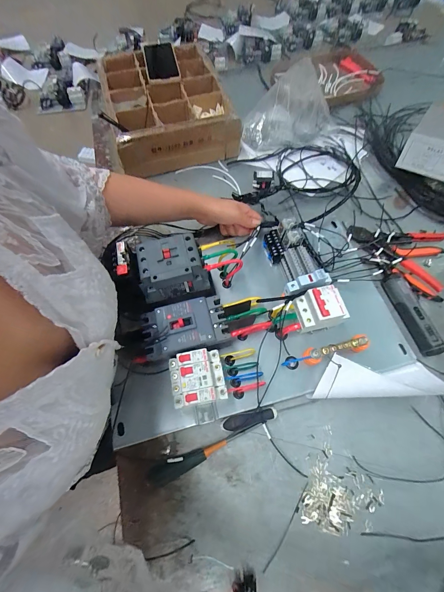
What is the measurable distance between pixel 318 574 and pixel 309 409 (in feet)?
0.652

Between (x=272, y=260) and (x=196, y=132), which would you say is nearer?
(x=272, y=260)

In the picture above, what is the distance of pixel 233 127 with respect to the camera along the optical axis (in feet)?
1.918

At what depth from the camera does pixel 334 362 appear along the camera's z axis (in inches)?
16.02

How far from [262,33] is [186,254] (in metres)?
2.199

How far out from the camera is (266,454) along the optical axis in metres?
0.398

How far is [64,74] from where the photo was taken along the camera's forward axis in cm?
195.5

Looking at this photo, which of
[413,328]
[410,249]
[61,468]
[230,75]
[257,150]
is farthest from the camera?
[230,75]

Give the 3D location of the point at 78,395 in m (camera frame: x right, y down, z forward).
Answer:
(-0.123, 0.086, 0.225)

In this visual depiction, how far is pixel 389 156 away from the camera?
2.070ft

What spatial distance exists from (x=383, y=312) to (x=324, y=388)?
0.195 meters

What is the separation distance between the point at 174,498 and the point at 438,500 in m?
0.370

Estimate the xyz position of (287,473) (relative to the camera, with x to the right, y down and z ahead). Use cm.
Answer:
(9.7, 26.4, 38.7)

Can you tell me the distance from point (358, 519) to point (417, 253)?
0.482 m

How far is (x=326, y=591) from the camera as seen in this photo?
1.098 ft

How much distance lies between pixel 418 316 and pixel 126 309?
1.669 feet

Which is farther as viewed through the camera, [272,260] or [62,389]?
[272,260]

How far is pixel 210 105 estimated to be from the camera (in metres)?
0.612

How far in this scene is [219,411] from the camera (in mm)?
411

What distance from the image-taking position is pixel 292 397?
424 mm

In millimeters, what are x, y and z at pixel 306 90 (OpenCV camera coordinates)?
(216, -524, 671)

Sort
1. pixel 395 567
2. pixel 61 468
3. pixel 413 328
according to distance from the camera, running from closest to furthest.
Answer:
pixel 61 468, pixel 395 567, pixel 413 328

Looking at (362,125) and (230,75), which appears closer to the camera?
(362,125)
